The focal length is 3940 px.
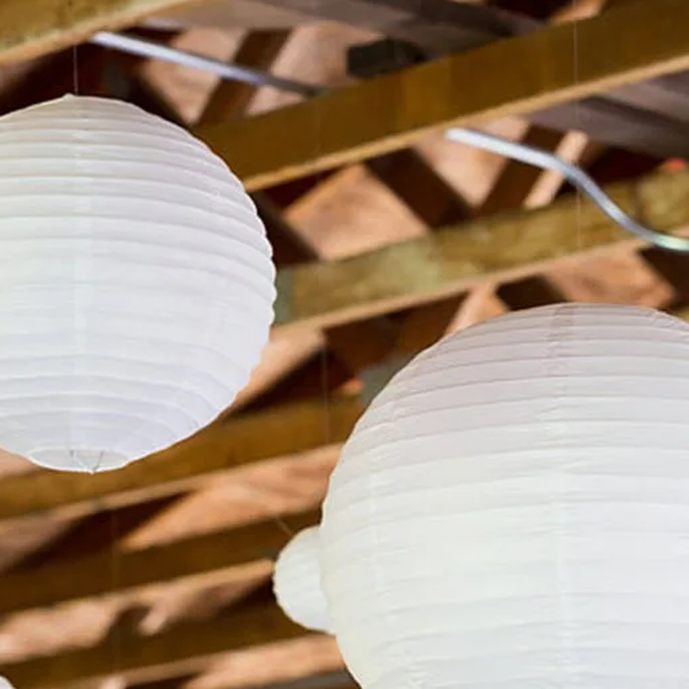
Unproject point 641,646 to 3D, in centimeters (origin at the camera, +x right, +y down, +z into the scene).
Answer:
(28, 28, 371)

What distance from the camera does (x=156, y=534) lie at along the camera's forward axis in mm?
13294

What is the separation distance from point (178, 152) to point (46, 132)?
16 cm

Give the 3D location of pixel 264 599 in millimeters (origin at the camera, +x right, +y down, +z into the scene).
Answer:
(-296, 948, 14604)

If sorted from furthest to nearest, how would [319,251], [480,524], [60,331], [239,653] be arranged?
[239,653], [319,251], [60,331], [480,524]

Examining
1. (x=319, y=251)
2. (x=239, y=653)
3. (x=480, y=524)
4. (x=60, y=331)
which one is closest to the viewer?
(x=480, y=524)

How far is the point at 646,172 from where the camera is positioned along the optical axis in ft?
35.2

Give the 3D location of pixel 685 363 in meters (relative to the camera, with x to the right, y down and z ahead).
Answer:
(0.33, 0.02, 3.85)

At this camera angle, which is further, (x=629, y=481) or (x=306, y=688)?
(x=306, y=688)

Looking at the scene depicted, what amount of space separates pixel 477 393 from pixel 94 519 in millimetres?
9679

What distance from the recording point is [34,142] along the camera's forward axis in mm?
4492

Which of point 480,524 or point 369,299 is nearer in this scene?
point 480,524

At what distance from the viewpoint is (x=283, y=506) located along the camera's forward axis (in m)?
13.6

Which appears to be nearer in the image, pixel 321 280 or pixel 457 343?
pixel 457 343

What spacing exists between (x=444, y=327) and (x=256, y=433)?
0.58m

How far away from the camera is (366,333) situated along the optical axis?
10626 mm

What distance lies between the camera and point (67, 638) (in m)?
14.5

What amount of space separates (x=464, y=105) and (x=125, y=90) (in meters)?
2.26

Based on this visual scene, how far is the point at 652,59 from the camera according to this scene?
7218mm

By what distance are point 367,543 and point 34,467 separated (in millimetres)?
7631

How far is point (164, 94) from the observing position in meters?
9.92

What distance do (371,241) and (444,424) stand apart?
25.1ft

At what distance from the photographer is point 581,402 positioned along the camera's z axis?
3.73 m
